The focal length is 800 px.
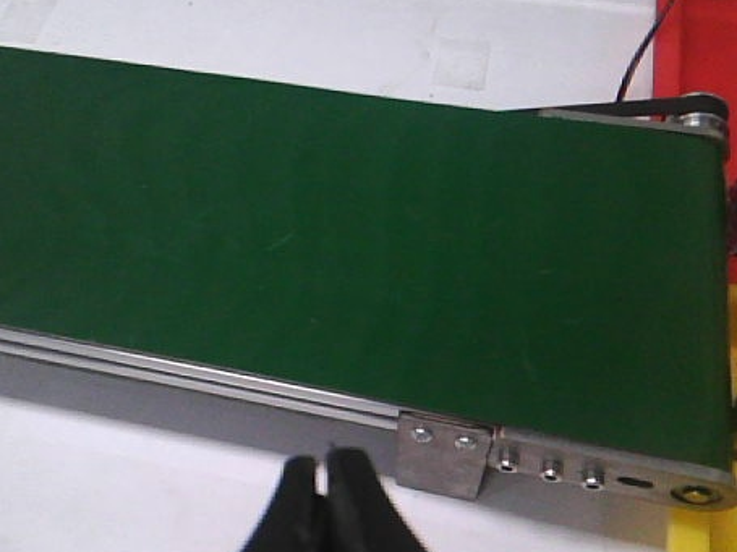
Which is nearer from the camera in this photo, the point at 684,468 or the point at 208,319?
the point at 684,468

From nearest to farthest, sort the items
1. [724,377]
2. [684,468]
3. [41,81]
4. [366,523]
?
[366,523] < [684,468] < [724,377] < [41,81]

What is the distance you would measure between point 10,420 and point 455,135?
0.24 m

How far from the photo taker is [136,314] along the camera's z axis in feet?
0.98

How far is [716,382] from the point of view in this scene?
0.932 ft

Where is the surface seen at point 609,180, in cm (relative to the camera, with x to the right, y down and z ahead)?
(9.8, -3.9, 33.3)

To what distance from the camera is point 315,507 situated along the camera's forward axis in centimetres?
9.4

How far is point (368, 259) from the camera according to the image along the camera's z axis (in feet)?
1.02

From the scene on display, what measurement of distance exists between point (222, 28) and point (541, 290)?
0.30 m

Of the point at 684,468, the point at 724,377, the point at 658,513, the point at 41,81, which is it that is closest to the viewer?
the point at 684,468

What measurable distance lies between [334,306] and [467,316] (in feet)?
0.16

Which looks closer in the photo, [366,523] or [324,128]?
[366,523]

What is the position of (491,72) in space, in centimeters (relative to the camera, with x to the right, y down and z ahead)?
(7.1, -11.9, 47.6)

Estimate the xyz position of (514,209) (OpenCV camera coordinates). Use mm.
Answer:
(58, -27, 325)

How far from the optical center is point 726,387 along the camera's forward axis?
285 millimetres

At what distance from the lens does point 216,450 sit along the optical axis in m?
0.35

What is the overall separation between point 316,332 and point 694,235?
0.494 ft

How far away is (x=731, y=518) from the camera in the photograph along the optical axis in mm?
327

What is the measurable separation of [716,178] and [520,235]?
0.09 m

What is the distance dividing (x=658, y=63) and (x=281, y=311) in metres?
0.26

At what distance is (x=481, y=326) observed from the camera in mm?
296

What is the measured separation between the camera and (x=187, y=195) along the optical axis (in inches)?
13.02
